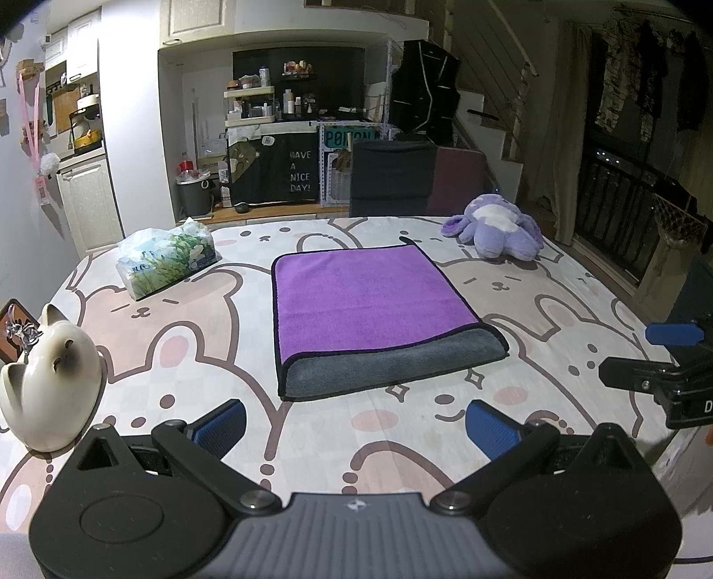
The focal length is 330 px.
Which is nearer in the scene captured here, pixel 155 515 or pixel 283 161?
pixel 155 515

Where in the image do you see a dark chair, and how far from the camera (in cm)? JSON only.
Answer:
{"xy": [392, 177], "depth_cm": 130.0}

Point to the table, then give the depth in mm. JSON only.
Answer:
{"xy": [187, 356], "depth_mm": 396}

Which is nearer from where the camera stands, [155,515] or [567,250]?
[155,515]

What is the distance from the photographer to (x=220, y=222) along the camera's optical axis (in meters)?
2.056

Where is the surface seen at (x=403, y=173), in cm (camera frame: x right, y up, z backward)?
(20.3, 64.3, -130.0)

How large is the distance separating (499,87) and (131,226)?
2.808 metres

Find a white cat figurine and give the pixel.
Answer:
[49,379]

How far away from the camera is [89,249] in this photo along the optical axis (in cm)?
189.9

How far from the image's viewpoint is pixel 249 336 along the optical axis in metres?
0.434

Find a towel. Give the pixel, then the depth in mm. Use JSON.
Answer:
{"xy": [366, 293], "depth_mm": 515}

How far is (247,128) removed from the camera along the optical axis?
179.6cm

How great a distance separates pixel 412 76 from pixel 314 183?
3.253 ft

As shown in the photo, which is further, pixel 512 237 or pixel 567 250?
pixel 567 250

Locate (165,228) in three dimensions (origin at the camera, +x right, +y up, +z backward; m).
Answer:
(-1.317, 0.676, -1.974)

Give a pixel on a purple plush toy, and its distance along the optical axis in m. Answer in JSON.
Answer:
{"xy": [495, 231], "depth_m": 0.612}

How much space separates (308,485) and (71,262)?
1227mm

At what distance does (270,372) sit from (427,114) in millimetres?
2086

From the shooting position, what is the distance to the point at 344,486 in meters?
0.282

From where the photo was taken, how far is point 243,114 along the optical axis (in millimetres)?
1752

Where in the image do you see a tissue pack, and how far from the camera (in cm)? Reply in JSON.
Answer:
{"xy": [167, 258], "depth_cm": 49.0}

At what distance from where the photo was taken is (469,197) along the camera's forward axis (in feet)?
6.809

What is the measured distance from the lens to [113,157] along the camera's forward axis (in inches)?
60.84
